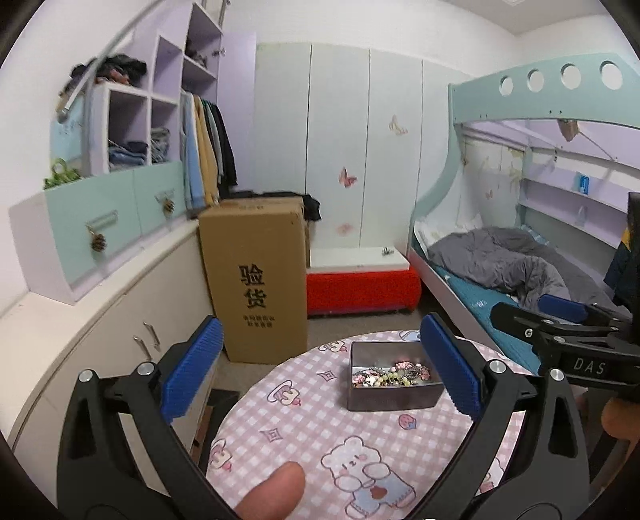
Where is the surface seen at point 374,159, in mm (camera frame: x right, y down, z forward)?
(354, -594, 1564)

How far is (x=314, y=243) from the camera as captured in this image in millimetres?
1754

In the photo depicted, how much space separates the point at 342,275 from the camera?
57.67 inches

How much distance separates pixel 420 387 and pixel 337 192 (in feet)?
4.83

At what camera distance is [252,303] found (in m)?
1.08

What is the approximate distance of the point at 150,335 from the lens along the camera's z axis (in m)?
0.58

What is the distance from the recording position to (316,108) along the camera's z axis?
141.9cm

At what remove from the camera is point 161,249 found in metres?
0.74

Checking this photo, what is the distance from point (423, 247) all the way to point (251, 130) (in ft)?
4.42

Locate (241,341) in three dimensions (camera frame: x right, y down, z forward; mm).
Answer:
(-416, 485, 1161)

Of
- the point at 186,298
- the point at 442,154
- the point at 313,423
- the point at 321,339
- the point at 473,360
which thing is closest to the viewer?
the point at 473,360

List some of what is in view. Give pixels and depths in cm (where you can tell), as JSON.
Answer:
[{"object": "tall cardboard box", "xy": [256, 276], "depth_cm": 103.2}, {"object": "bunk bed", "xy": [490, 314]}]

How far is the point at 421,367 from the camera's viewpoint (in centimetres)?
37.0

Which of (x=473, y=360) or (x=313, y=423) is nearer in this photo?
(x=473, y=360)

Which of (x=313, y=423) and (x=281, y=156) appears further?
(x=281, y=156)

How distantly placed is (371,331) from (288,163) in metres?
1.21

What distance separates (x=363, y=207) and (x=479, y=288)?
3.064ft

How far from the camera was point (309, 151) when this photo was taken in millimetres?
1525
